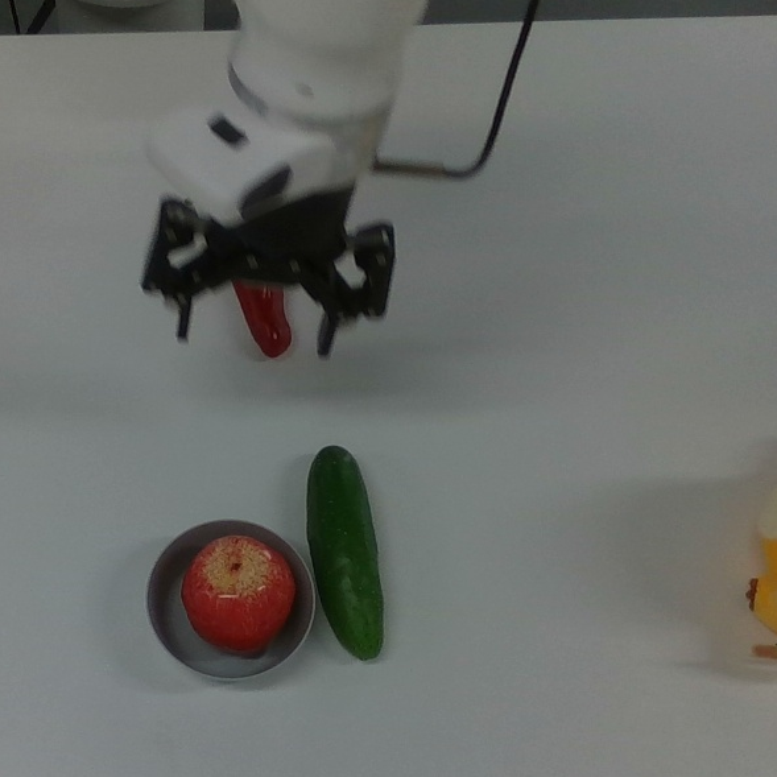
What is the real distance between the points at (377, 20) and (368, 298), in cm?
21.4
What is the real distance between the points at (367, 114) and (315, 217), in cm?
7.3
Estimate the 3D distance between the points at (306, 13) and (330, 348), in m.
0.272
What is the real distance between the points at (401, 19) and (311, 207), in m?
0.117
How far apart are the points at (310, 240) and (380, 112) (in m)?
0.089
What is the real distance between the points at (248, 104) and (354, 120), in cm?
5.2
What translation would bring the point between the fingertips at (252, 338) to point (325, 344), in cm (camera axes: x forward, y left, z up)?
-1.5, -4.6, -0.6
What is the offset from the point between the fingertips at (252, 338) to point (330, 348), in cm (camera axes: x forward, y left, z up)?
-0.6, -5.0, -0.7
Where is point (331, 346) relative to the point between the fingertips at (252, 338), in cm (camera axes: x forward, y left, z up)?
-0.7, -5.1, -0.6
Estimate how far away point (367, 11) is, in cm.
52.0
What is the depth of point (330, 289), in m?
0.709
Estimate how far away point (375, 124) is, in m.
0.587
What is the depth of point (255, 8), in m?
0.545
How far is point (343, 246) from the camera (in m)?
0.686
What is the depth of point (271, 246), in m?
0.648
